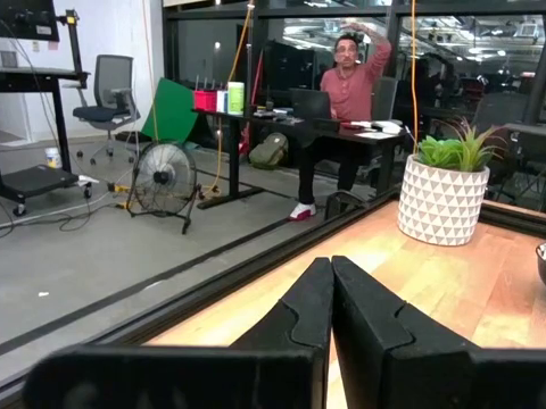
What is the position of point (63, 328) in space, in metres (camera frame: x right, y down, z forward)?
(-0.863, 0.515, 1.563)

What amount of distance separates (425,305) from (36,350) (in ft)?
5.056

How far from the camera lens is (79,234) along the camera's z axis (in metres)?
2.395

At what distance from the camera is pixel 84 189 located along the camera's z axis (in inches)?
119.85

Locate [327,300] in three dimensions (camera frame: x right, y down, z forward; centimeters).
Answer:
(1.1, 1.9, 7.4)

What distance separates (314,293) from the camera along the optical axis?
0.252ft

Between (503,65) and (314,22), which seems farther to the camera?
(314,22)

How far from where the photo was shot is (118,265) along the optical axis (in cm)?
207.1

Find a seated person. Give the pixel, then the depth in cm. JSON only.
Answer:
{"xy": [352, 80], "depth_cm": 224.4}

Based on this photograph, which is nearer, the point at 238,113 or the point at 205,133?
the point at 238,113

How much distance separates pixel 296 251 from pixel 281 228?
2108 mm

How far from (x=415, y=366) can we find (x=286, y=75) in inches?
150.21

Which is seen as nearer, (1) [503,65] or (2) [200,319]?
(2) [200,319]

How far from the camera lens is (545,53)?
1057mm

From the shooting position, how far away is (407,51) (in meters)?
3.158

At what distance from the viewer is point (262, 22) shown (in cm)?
364.8

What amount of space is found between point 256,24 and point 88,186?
7.133 feet

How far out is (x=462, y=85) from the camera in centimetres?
305.7
